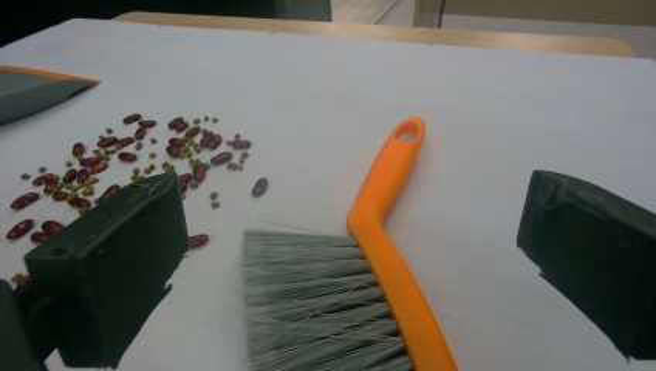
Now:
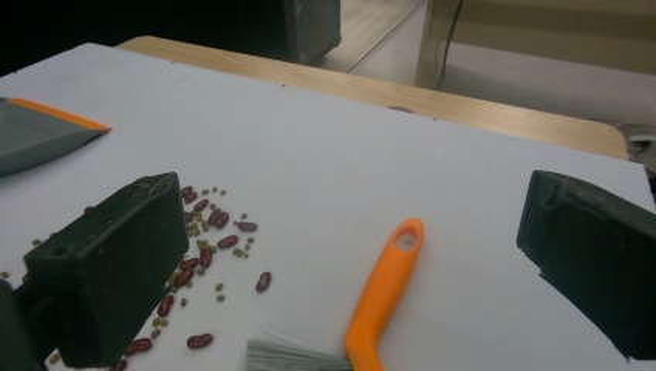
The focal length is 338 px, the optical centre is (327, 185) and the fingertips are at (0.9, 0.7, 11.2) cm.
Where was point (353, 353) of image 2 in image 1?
[356, 226]
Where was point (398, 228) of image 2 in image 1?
[398, 125]
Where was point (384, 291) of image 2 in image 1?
[387, 175]
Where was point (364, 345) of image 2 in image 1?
[368, 219]
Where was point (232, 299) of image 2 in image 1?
[228, 204]
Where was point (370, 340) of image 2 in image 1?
[375, 216]
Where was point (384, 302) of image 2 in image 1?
[387, 184]
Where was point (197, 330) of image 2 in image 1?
[192, 232]
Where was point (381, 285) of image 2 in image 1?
[383, 170]
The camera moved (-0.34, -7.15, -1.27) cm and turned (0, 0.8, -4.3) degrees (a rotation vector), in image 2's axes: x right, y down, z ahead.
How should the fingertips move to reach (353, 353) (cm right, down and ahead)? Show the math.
In image 1: (356, 226)
Lens distortion: small
Corrected for the turn = (356, 226) rotated by (0, -0.8, 4.3) degrees = (348, 228)
Disparity in y = 228 - 353 = -125 px
Pixels from centre = 228 - 185 = 43 px
Depth = (focal length * move down - pixels from centre * move ahead) / disparity = (338 * (-7.15) - 43 * (-1.27)) / (-125) = (-2416.7 - (-54.61)) / (-125) = -2362.09 / (-125) = 18.9 cm
Right of the camera = (x - centre x) * depth / focal length = (353 - 327) * 18.9 / 338 = 1.5 cm
Down from the camera = (y - centre y) * depth / focal length = (353 - 185) * 18.9 / 338 = 9.4 cm
Offset = (right, down, depth) - fingertips = (1.5, 9.4, 18.9) - (0.9, 0.7, 11.2) = (0.6, 8.7, 7.7) cm
Is that point where the fingertips would close? no
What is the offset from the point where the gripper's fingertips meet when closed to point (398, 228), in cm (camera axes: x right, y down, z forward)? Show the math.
In image 1: (398, 125)
Lens distortion: small
Corrected for the turn = (398, 125) rotated by (0, -0.8, 4.3) degrees = (397, 130)
Disparity in y = 130 - 228 = -98 px
Pixels from centre = 130 - 185 = -55 px
Depth = (focal length * move down - pixels from centre * move ahead) / disparity = (338 * (-7.15) - (-55) * (-1.27)) / (-98) = (-2416.7 - 69.85) / (-98) = -2486.55 / (-98) = 25.4 cm
Right of the camera = (x - centre x) * depth / focal length = (398 - 327) * 25.4 / 338 = 5.3 cm
Down from the camera = (y - centre y) * depth / focal length = (228 - 185) * 25.4 / 338 = 3.2 cm
Offset = (right, down, depth) - fingertips = (5.3, 3.2, 25.4) - (0.9, 0.7, 11.2) = (4.4, 2.5, 14.2) cm
Is that point where the fingertips would close? no
